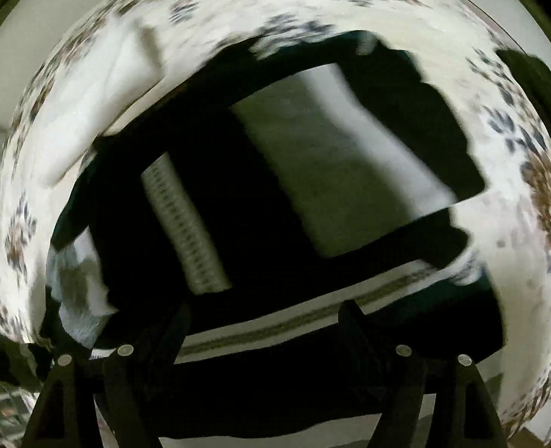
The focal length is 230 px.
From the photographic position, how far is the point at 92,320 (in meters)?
0.158

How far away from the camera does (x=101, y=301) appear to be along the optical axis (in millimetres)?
162

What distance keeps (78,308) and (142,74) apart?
0.274m

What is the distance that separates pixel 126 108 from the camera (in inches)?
9.46

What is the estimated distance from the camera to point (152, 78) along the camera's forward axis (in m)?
0.232

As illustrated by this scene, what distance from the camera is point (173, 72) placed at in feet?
0.759

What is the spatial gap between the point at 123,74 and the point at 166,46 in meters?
0.089

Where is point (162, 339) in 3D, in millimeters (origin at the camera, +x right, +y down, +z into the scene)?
(-45, 46, 80)

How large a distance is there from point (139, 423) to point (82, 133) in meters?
0.344

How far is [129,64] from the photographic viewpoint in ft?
0.662

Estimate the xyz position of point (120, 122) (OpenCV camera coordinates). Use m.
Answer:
(-0.193, -0.132, 0.236)

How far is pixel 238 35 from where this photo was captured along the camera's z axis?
0.740 feet

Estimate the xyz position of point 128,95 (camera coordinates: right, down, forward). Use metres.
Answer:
(-0.185, -0.168, 0.230)

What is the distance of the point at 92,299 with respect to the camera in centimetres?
15.9

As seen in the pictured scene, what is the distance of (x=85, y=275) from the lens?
166 millimetres
